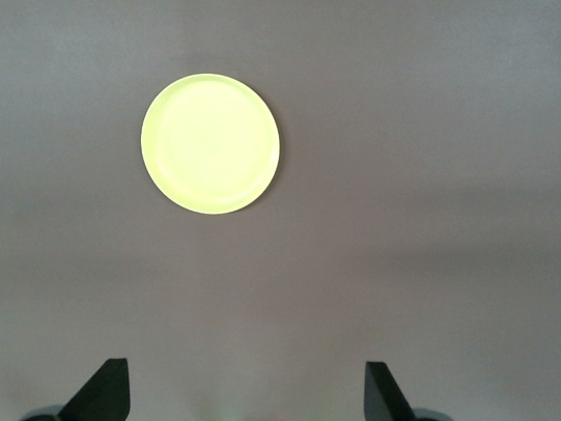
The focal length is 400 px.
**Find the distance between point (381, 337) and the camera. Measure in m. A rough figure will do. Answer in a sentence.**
It's 0.62 m away.

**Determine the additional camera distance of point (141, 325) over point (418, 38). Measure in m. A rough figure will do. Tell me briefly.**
About 0.12 m further away.

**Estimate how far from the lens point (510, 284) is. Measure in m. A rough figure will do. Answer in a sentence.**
I'd say 0.59 m.

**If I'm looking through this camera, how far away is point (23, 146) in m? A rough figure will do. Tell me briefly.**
Roughly 0.56 m from the viewpoint.

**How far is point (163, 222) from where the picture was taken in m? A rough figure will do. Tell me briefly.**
About 0.58 m from the camera.

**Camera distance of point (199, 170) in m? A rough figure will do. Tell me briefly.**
Roughly 0.56 m from the viewpoint.

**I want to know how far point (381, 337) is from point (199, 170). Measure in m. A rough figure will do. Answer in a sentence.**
I get 0.38 m.

